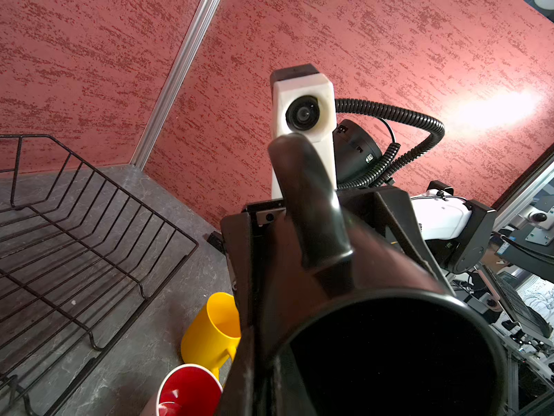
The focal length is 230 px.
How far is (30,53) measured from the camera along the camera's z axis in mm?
366

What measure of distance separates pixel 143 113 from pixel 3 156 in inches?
14.41

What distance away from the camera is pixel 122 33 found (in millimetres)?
492

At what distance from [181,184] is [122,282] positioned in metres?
0.467

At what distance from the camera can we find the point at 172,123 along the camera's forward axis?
0.774 m

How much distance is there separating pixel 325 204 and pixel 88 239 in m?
0.522

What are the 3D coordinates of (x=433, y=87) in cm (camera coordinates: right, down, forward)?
(43.3, -31.4, 67.6)

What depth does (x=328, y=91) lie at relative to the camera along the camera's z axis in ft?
0.426

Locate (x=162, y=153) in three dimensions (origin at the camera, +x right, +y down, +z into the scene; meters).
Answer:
(-0.406, -0.180, 0.801)

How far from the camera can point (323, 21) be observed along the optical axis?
667 mm

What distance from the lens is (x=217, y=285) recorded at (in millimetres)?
562

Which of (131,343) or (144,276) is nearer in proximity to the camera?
(131,343)

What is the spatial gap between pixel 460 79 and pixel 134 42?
0.851 meters

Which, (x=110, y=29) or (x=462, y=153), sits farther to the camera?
(x=462, y=153)

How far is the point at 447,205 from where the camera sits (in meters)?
0.366

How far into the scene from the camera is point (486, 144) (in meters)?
0.695

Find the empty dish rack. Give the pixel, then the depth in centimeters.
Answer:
[58,252], 37.0 centimeters

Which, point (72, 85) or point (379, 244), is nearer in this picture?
point (379, 244)
